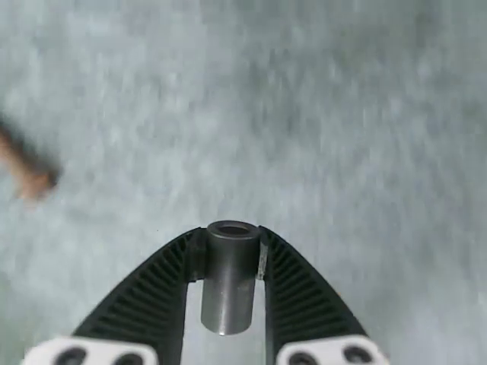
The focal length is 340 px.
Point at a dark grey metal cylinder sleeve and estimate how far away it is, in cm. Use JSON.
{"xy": [229, 274], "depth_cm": 11.6}
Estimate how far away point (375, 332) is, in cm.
20.8
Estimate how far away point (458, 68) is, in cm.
15.1
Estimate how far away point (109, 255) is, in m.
0.192
